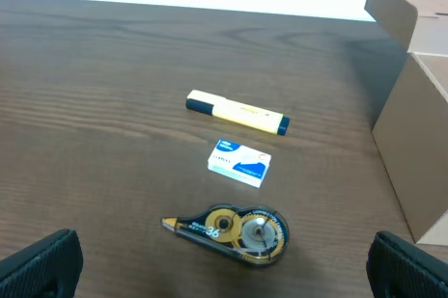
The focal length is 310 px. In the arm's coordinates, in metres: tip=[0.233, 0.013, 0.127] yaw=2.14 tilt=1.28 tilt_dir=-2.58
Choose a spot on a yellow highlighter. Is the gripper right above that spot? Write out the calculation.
Yellow highlighter: at (266, 121)
Going straight down, the gripper lands: below the picture
Error right in the picture ~ 0.052 m
Error up in the picture ~ 0.213 m
Picture right, in the arm's axes = (cos(yaw), sin(yaw)) = (cos(2.14), sin(2.14)) = (-0.539, 0.842)
Picture up, in the arm's axes = (-sin(yaw), cos(yaw)) = (-0.842, -0.539)
Move = error right * picture right + error up * picture up = 0.052 * (-0.539, 0.842) + 0.213 * (-0.842, -0.539) = (-0.207, -0.071) m
Target = tip + move = (0.233, 0.013) + (-0.207, -0.071) = (0.026, -0.058) m
Length of the move = sqrt((-0.207)**2 + (-0.071)**2) = 0.219 m
Lined up (within 0.02 m)? 0.219 >= 0.02, so no
